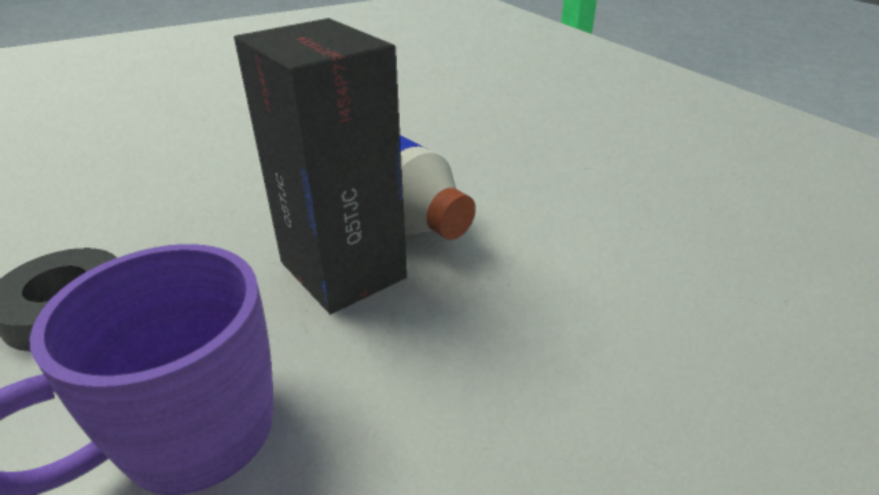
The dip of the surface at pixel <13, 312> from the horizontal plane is 0°.
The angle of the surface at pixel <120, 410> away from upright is 1°.
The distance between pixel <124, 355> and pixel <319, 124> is 13.5 centimetres.
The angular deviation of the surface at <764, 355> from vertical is 90°.
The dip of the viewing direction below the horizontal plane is 36°.
